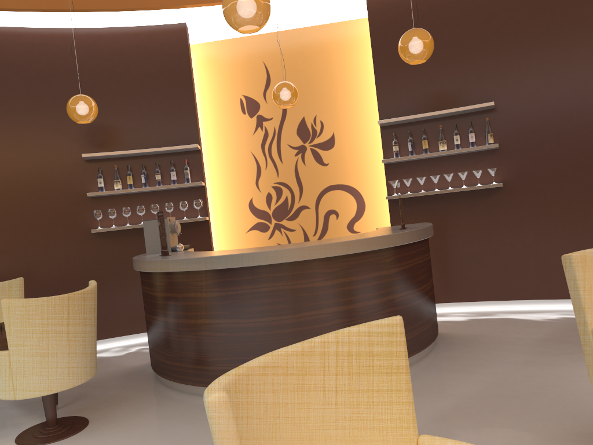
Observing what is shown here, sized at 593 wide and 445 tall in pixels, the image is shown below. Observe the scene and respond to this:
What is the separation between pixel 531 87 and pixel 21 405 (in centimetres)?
580

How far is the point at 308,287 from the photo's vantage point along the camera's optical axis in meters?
3.78

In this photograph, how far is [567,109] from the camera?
17.6 ft

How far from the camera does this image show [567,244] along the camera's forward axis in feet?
17.9

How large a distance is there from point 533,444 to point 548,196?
3.47m

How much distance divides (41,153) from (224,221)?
94.7 inches

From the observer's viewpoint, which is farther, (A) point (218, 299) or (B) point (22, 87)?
(B) point (22, 87)

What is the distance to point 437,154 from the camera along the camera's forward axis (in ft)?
18.6

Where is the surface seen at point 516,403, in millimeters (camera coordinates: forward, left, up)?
(3236, -1388, -1140)

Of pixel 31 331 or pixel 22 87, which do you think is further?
pixel 22 87

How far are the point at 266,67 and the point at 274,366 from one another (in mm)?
6138

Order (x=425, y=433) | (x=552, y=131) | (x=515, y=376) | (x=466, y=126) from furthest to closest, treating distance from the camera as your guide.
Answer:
(x=466, y=126) > (x=552, y=131) > (x=515, y=376) > (x=425, y=433)

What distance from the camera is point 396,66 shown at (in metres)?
6.00

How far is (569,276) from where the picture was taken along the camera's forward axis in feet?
8.02

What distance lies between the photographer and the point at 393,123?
5967 millimetres

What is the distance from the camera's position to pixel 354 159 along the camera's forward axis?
271 inches

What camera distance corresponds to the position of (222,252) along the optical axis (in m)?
4.02

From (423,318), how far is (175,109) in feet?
12.8

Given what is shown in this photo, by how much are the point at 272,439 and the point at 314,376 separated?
215mm

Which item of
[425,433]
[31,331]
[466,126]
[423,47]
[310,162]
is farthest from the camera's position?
[310,162]

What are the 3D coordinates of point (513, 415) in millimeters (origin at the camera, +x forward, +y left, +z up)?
(3077, -1303, -1154)

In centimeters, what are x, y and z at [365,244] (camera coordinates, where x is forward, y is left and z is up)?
(386, -52, -17)

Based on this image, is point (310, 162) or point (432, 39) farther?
point (310, 162)
